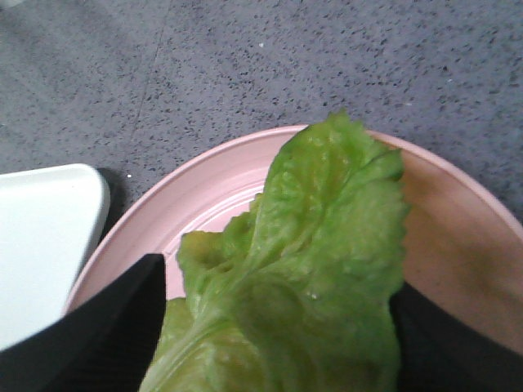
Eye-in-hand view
What is the fingertip distance to the pink plate in centimetres? Digits only.

7.7

